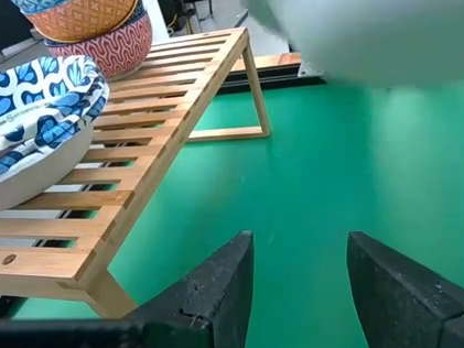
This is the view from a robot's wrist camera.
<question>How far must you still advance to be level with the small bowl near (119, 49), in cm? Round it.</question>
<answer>About 32 centimeters.</answer>
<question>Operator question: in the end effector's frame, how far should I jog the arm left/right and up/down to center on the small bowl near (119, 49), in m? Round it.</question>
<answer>Left 0.18 meters, then up 0.06 meters.</answer>
